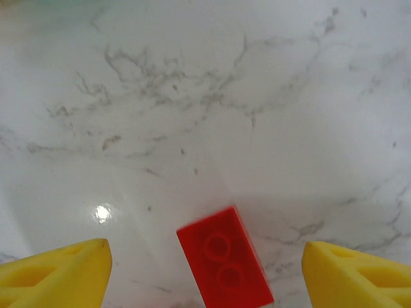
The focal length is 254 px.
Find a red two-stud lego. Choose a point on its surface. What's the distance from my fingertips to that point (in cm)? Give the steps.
Where the fingertips would meet: at (207, 253), depth ~ 9.3 cm
Red two-stud lego: at (224, 266), depth ~ 12.3 cm
Forward = object depth - fingertip depth = 12.3 - 9.3 = 3.0 cm
Right of the fingertips ~ 0.9 cm
Down from the fingertips ~ 1.8 cm
Distance = sqrt(forward**2 + right**2 + down**2) = sqrt(3.0**2 + 0.9**2 + 1.8**2) = 3.6 cm
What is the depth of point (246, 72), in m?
0.15
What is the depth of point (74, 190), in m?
0.17
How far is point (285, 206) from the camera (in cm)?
14.2
